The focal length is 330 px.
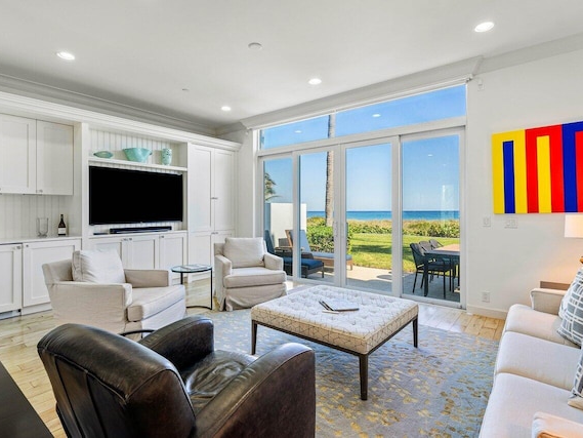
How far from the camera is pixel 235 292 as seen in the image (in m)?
3.89

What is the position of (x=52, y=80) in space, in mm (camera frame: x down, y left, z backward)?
(-1705, 2944, -4011)

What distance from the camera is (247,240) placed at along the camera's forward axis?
4.52 m

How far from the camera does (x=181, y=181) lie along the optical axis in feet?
17.7

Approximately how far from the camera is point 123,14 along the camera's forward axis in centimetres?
274

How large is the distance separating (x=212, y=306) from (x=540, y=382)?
129 inches

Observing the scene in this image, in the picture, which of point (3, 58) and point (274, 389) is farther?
point (3, 58)

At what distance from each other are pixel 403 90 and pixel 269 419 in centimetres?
408

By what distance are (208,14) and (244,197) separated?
140 inches

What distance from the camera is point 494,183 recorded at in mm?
3575

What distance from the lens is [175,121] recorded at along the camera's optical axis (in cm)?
572

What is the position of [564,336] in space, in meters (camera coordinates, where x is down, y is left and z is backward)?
(0.68, -1.57, -1.90)

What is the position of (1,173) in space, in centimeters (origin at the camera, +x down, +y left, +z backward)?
(-51, 328, -368)

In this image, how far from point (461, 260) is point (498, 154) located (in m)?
1.27

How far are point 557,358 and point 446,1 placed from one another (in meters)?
2.60

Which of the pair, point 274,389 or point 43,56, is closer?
point 274,389

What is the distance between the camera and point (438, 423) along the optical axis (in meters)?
1.83

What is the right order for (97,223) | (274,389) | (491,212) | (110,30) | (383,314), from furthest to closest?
(97,223) → (491,212) → (110,30) → (383,314) → (274,389)

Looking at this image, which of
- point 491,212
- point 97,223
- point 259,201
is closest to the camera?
point 491,212

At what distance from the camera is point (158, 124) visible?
5.49 meters

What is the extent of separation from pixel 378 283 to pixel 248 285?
6.16 ft

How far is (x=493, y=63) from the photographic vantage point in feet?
11.7

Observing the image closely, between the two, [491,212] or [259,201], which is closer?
[491,212]
